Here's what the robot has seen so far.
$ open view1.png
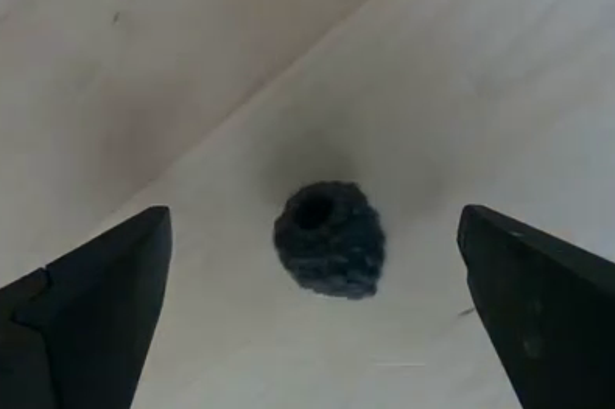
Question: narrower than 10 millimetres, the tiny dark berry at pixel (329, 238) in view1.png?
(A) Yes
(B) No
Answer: B

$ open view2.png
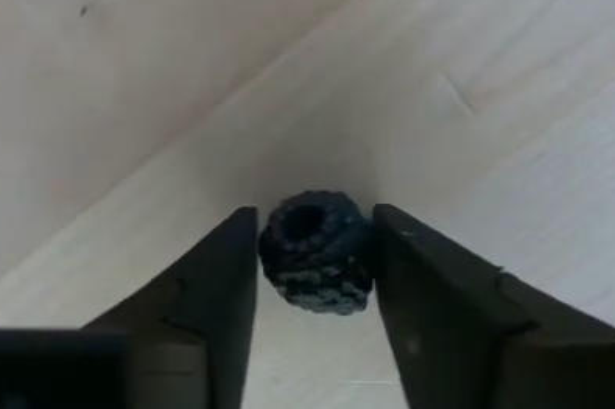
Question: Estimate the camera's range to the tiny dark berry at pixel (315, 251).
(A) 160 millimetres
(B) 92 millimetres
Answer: B

